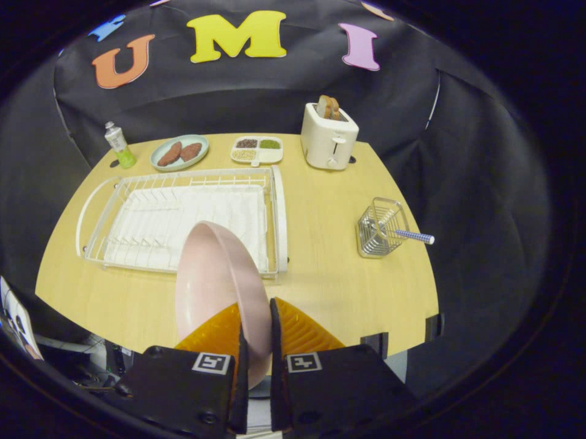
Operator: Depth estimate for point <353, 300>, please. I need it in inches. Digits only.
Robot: 13.4
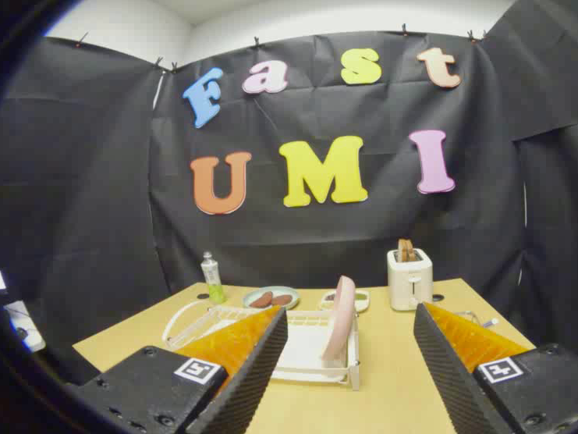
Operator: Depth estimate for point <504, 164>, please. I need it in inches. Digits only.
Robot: 30.1
